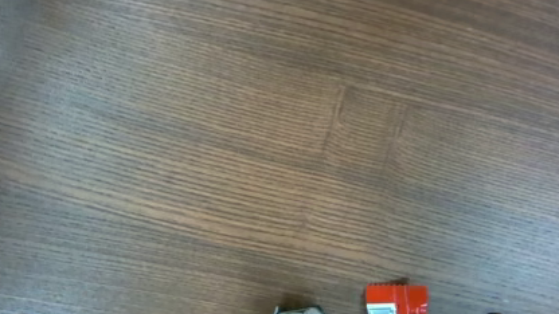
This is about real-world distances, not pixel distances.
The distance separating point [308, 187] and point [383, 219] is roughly 5 cm.
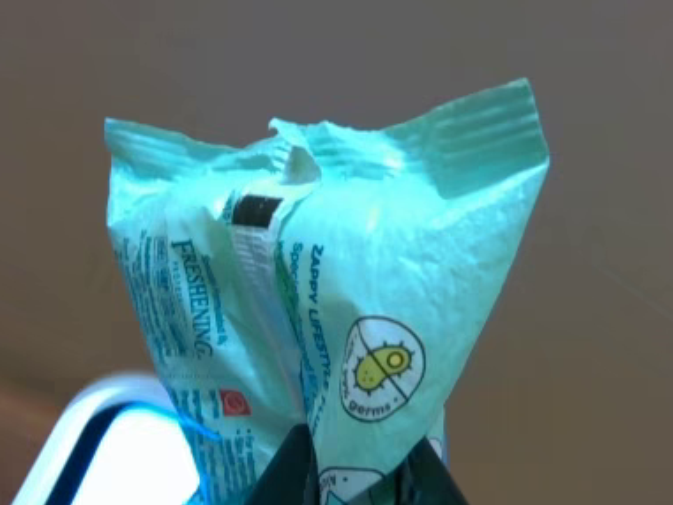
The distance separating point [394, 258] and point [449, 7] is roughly 16 cm.
